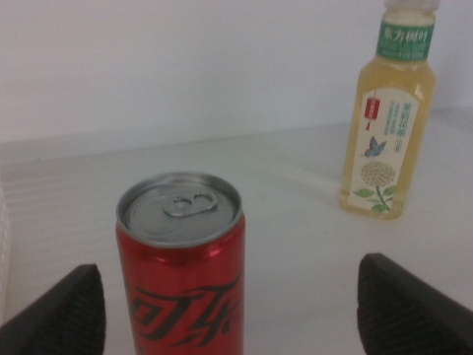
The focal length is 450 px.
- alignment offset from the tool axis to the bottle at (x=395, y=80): 138 mm right, 16 mm up
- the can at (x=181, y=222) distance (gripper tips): 64 mm
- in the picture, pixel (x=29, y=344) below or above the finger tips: below
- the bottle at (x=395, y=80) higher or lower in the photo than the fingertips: higher
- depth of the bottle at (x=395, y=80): 359 mm
